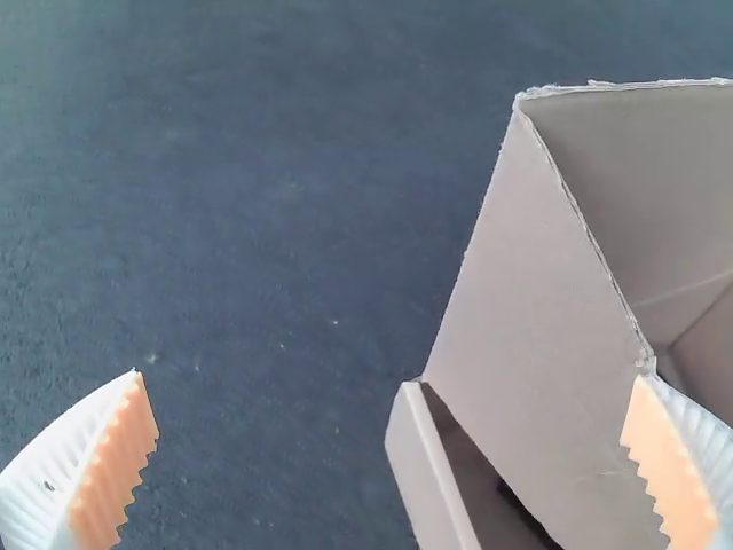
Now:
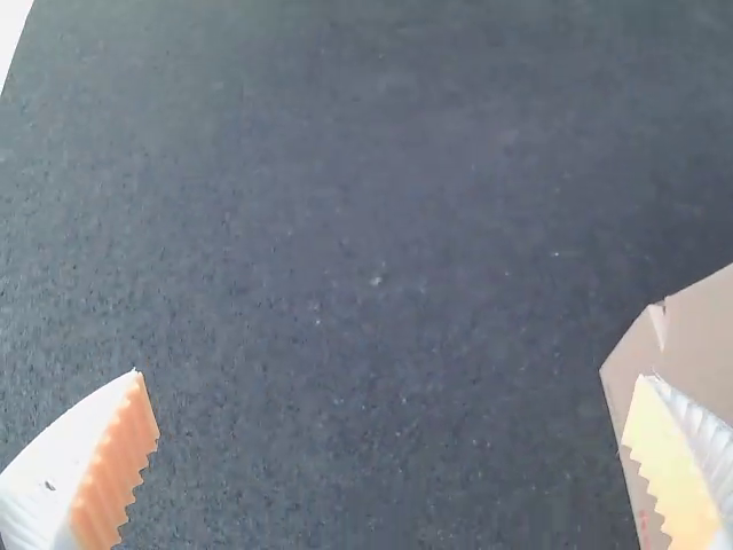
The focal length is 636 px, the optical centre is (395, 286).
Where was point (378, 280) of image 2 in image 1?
[155, 354]
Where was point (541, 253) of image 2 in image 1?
[320, 321]
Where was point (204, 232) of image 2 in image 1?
[1, 303]
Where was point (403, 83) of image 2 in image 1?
[190, 136]
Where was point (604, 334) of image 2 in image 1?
[389, 406]
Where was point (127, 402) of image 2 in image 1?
on the gripper
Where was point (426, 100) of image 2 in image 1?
[210, 154]
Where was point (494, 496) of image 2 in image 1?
out of view
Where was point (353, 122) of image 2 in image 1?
[137, 182]
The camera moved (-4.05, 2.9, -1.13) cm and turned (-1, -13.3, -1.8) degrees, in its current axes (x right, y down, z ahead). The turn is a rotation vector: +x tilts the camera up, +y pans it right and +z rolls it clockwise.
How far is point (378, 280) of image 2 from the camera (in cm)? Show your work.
Match in image 1: (155, 354)
Lens distortion: too large to triangulate
Depth ≈ 32.2 cm
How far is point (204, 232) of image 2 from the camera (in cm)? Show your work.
Match in image 1: (1, 303)
Lens distortion: too large to triangulate
Depth ≈ 34.1 cm
